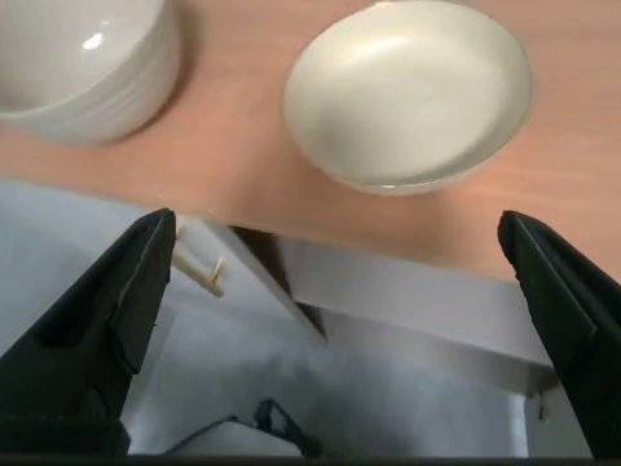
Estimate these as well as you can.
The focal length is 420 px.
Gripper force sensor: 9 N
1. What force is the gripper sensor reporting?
The gripper force sensor reports 9 N.
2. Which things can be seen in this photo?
Two pale bowls on a wooden surface, a white cabinet with a handle, a grey floor, a dark cable and black gripper fingers are in view.
3. 0.21 meters — is the shallow cream dish at (408,92) closer than that to the camera? Reply YES or NO.
NO
4. How far does the point at (71,64) lie from the point of view of this shot? Use metres.
0.338
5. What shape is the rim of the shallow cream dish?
Round
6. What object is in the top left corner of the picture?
A white bowl
